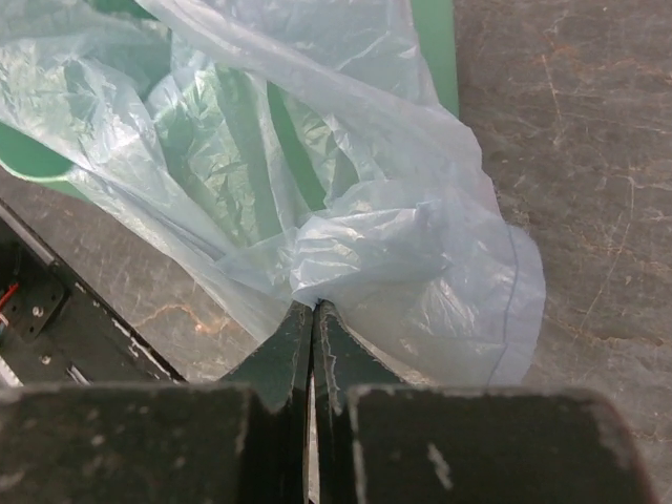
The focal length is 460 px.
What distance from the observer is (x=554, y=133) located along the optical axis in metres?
0.354

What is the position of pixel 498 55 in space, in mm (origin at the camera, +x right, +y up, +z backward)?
(136, 166, -386)

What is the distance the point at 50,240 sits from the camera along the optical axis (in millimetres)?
499

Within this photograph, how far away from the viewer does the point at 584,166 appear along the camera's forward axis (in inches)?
13.42

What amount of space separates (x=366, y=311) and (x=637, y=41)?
35.5 cm

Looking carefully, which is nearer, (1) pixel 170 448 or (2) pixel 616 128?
(1) pixel 170 448

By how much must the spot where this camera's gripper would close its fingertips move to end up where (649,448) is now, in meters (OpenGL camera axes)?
(0.200, -0.104, -0.135)

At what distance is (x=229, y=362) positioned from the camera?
38.8 centimetres

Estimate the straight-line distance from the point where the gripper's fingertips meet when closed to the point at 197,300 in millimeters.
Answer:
294

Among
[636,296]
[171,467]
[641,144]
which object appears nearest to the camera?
[171,467]

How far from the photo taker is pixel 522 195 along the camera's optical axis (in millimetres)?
349

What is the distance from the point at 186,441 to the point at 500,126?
38.5 cm

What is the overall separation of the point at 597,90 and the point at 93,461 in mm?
412

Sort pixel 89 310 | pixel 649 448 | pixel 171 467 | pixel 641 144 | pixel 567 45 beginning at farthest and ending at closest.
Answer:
pixel 89 310 → pixel 567 45 → pixel 641 144 → pixel 649 448 → pixel 171 467

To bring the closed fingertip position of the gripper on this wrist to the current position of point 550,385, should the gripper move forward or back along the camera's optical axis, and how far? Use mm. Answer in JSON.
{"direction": "forward", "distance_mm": 160}

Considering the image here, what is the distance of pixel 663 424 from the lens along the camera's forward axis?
28.6 cm

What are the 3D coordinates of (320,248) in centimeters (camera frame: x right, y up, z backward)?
(-0.5, 0.1, -13.4)

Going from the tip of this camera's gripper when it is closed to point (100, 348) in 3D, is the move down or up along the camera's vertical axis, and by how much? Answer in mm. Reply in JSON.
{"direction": "down", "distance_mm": 77}

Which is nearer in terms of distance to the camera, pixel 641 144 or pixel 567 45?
pixel 641 144

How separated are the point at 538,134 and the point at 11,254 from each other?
21.19 inches

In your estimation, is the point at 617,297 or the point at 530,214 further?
the point at 530,214

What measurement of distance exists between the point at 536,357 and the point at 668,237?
119 millimetres

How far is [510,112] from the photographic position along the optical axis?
1.211 feet

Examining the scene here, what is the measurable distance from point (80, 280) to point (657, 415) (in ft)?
1.671

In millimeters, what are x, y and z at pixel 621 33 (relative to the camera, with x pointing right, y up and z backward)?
(221, 170, -359)

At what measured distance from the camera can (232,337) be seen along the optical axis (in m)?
0.394

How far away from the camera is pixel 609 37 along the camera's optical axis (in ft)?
1.182
